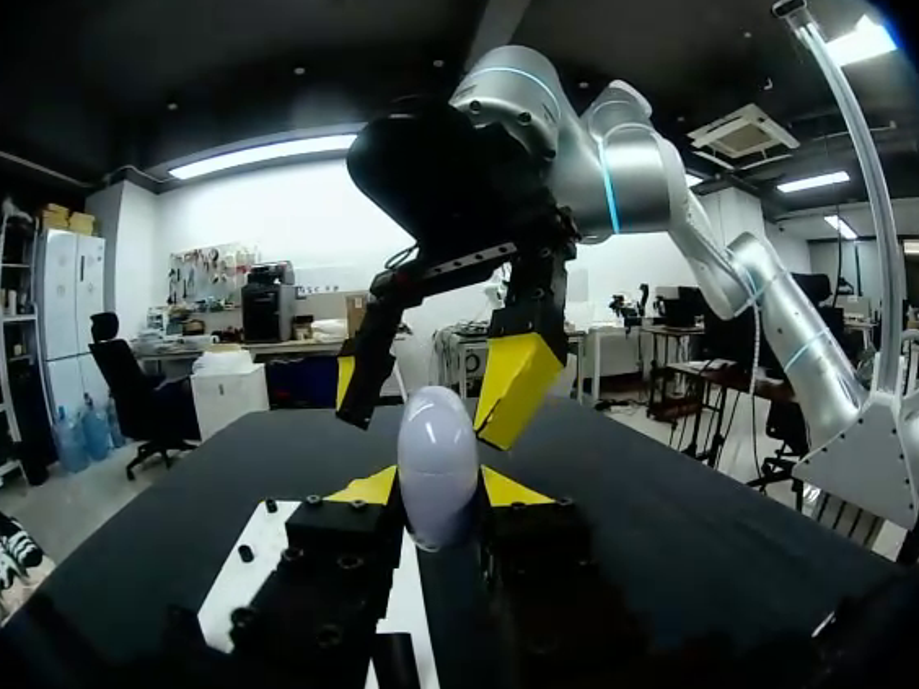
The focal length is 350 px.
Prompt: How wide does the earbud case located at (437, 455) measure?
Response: roughly 2.4 centimeters

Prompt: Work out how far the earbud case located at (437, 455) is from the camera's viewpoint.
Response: roughly 9.6 centimeters

